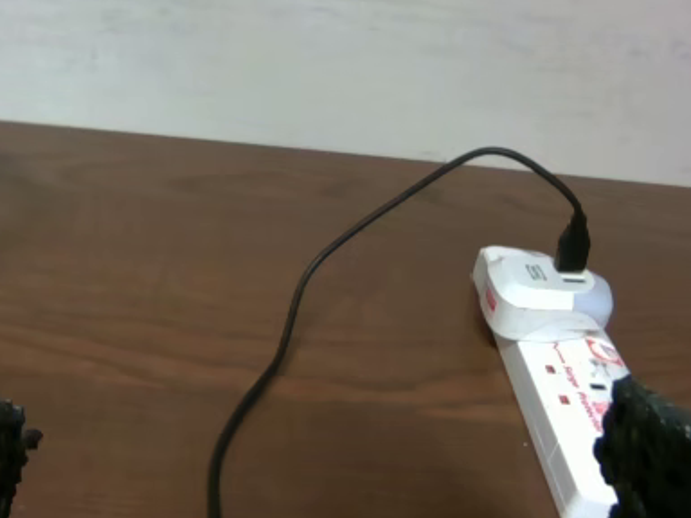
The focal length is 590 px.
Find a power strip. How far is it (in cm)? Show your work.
Location: (546, 308)
Edge pixels: (519, 403), (623, 363)
Apparent span = sqrt((623 - 519)^2 + (403 - 363)^2) = 111 px
True span ≈ 6.1 cm
Distance from the camera = focal length * true span / apparent span = 590 * 6.1 / 111 = 32.4 cm
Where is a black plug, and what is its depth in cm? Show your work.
Location: (574, 241)
Edge pixels: (568, 272), (581, 210)
Apparent span = sqrt((581 - 568)^2 + (272 - 210)^2) = 63 px
True span ≈ 4.0 cm
Distance from the camera = focal length * true span / apparent span = 590 * 4.0 / 63 = 37.5 cm
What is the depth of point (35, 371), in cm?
32.5
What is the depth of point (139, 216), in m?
0.48
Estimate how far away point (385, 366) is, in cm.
34.6
